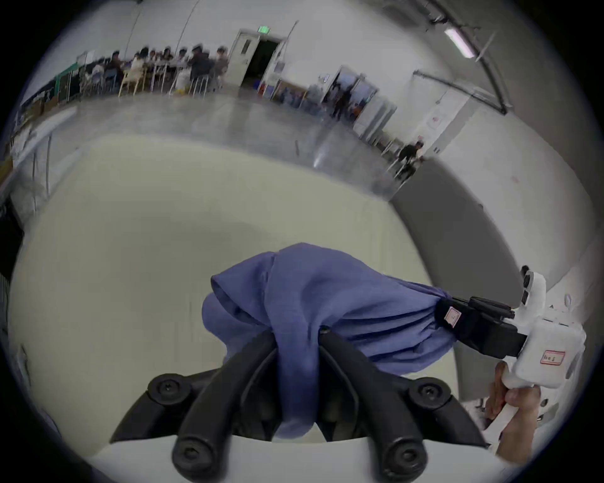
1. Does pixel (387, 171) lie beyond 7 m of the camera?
No.
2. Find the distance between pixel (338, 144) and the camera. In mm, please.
The camera is 3580 mm from pixel (338, 144).
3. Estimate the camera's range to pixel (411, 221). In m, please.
It's 1.034 m away.
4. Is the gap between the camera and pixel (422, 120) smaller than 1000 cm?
Yes.
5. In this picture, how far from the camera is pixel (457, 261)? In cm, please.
Approximately 71.1 cm.
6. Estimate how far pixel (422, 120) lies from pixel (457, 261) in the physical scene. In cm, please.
It's about 833.2 cm.
